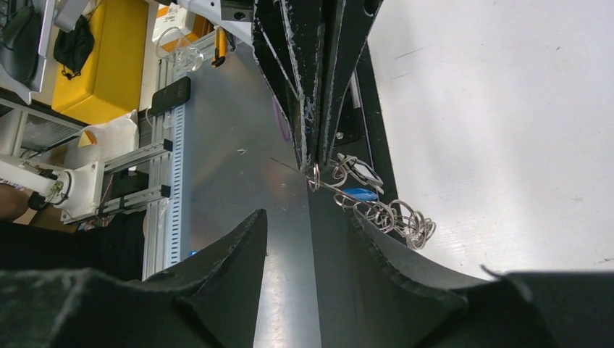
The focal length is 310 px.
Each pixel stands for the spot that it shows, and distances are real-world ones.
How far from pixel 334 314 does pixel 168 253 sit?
0.426 m

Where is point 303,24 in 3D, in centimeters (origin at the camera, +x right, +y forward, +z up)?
(-0.2, 12.5, 6.1)

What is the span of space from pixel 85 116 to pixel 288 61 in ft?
8.550

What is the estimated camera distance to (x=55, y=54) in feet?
7.015

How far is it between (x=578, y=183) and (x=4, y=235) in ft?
3.818

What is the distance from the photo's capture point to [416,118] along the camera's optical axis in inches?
20.99

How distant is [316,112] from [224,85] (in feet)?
2.274

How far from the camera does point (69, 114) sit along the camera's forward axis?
7.125 ft

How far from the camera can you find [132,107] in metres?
2.239

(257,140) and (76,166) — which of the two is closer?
(257,140)

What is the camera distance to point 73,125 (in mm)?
2332

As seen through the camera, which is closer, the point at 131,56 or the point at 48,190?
the point at 48,190

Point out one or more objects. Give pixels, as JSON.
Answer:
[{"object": "bright blue key", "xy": [359, 193]}]

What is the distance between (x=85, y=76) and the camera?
2.029m

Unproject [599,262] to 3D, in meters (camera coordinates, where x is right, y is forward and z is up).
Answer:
(0.360, 0.382, -0.106)

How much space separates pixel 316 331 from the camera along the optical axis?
520 mm

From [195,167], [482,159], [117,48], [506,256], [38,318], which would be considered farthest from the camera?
[117,48]

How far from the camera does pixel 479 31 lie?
0.520 meters
